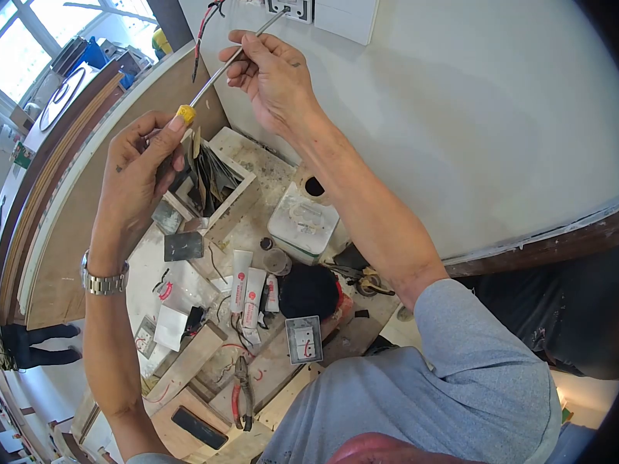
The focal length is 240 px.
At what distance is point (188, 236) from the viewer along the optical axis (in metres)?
0.61

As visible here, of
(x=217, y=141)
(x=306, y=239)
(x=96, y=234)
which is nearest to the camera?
(x=96, y=234)

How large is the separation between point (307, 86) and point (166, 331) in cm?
63.0

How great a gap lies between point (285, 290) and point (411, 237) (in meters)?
0.39

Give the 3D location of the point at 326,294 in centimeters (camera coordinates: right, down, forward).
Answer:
(4.3, 15.0, 56.0)

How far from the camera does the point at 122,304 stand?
20.2cm

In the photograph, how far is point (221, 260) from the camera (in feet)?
2.06

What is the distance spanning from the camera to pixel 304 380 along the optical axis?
1.771 feet

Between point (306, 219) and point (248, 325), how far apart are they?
1.104 ft

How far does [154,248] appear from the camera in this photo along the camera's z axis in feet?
1.91

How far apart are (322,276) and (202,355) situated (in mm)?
382

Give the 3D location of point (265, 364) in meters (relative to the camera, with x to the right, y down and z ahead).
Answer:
(-0.106, 0.332, 0.523)

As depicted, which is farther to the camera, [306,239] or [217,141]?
[217,141]

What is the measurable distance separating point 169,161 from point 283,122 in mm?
132

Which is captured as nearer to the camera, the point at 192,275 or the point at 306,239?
the point at 306,239

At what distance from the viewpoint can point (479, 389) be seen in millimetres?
137

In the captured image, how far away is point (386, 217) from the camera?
0.28m

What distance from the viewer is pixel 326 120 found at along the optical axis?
23.3cm

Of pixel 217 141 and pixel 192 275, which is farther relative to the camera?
pixel 217 141

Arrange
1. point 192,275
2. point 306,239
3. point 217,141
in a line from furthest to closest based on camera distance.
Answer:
point 217,141 → point 192,275 → point 306,239

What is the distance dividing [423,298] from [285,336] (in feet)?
1.25

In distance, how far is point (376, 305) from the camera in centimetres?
60.7

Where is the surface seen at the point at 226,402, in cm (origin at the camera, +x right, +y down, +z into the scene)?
(-21.1, 45.8, 48.6)
